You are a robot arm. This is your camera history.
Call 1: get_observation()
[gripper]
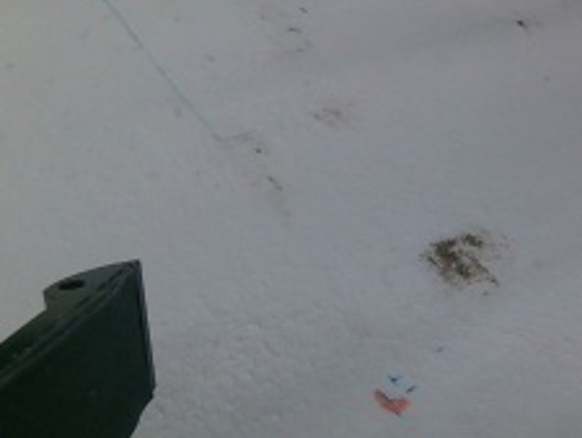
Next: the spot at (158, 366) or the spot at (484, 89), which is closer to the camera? Going with the spot at (158, 366).
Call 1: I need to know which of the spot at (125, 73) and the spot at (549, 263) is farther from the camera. The more distant is the spot at (125, 73).
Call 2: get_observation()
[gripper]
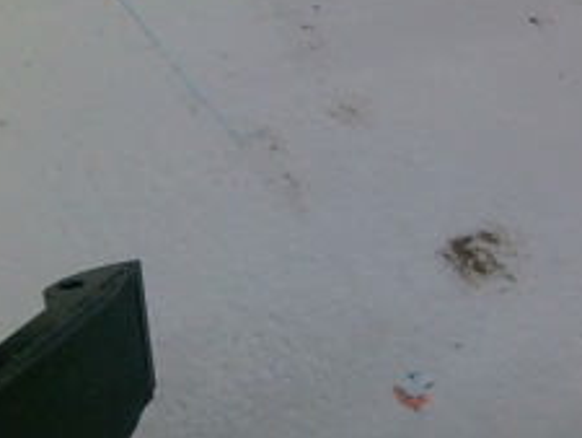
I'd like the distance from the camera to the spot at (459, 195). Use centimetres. The spot at (459, 195) sits about 18.7 cm away.
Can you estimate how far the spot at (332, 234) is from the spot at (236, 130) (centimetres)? It's about 5.4 cm.
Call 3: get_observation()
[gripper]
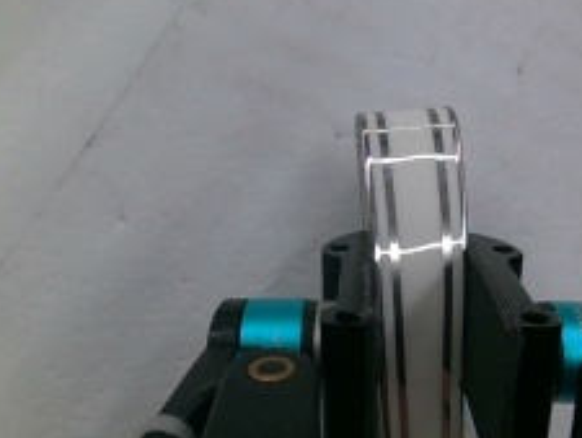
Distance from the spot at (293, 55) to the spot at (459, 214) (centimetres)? My estimate is 6.2 cm.
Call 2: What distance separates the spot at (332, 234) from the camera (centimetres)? 17.3 cm.
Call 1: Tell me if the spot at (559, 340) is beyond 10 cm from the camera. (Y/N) Y
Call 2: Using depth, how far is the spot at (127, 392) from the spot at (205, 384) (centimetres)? About 5.6 cm.
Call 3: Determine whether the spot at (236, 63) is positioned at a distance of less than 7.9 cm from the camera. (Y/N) N
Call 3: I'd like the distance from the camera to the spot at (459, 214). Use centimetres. Depth: 7.9 cm.
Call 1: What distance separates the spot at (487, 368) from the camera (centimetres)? Around 14.8 cm.
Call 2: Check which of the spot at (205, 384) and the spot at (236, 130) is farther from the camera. That's the spot at (236, 130).
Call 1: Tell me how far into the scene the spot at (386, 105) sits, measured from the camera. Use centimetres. The spot at (386, 105) sits about 21.8 cm away.
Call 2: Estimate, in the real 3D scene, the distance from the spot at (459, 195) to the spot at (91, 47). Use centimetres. About 14.6 cm, straight-line.
